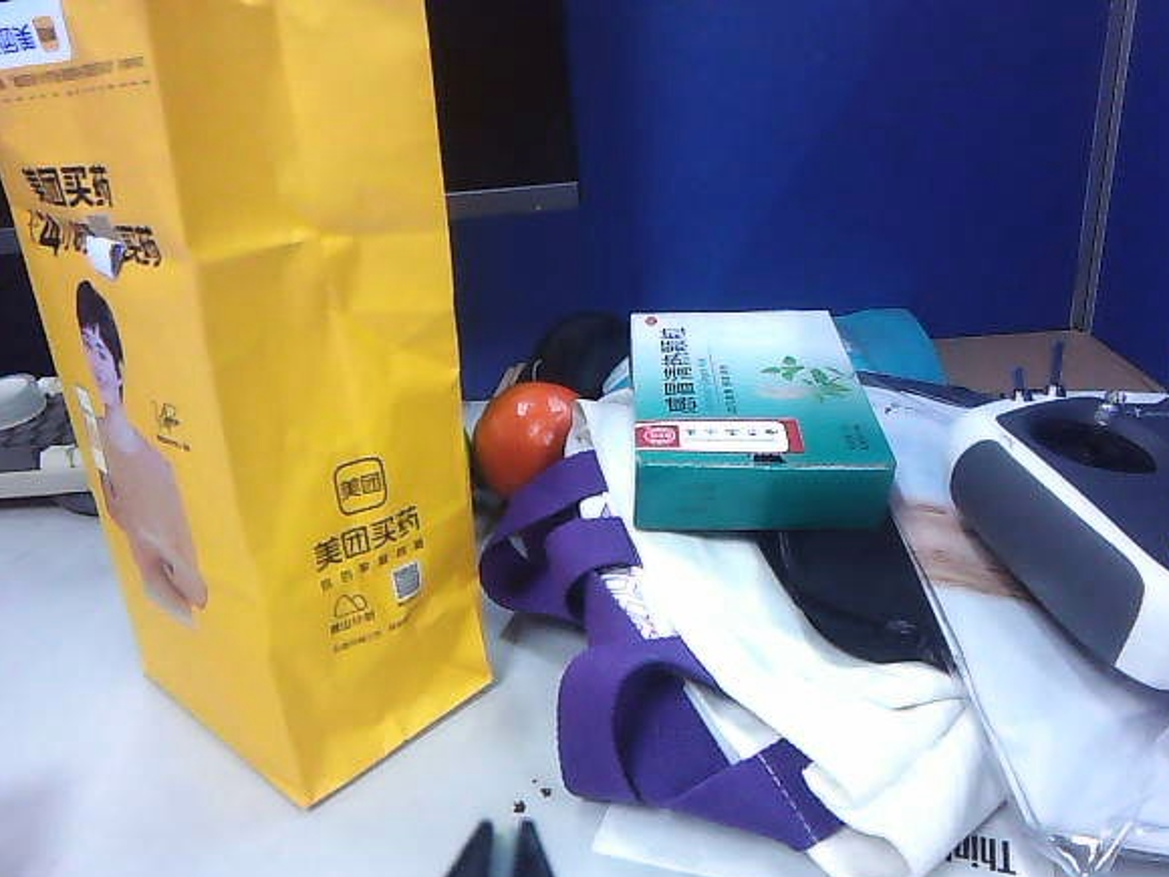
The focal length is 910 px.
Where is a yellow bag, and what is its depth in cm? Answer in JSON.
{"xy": [218, 166], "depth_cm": 27.2}
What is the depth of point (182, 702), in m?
0.41
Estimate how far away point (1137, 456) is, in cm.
35.5
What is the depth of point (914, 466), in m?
0.43
